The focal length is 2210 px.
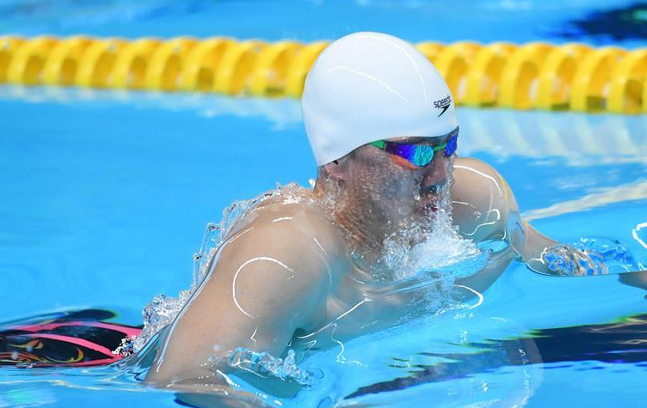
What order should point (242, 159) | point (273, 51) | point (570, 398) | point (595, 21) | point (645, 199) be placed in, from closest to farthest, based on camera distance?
1. point (570, 398)
2. point (645, 199)
3. point (242, 159)
4. point (273, 51)
5. point (595, 21)

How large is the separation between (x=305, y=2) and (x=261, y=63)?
15.7 ft

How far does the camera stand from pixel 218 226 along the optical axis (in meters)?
5.91

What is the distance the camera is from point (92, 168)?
10.0 meters

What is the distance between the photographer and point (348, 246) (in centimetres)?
517

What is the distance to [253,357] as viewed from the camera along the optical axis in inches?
181

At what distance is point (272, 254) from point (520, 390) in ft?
1.98

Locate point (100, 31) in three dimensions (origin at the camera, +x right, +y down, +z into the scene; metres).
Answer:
(-1.65, -1.28, 16.36)

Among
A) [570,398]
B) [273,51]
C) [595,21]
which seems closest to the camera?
[570,398]

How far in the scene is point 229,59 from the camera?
1276 centimetres

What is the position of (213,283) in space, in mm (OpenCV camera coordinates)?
(-234, 169, 4731)

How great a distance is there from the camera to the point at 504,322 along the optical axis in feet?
18.2

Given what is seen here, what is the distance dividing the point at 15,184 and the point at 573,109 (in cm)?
304

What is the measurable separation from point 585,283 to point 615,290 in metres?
0.15

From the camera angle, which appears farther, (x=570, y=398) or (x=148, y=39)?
(x=148, y=39)

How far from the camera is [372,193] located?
5.08 meters

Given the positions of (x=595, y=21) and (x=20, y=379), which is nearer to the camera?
(x=20, y=379)

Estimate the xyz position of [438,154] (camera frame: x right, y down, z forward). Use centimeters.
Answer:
(27, -12, 511)

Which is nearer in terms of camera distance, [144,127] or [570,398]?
[570,398]

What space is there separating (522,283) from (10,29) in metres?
11.3

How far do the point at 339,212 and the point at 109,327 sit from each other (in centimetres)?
163

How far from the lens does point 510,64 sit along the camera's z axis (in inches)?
456

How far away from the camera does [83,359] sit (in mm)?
5879
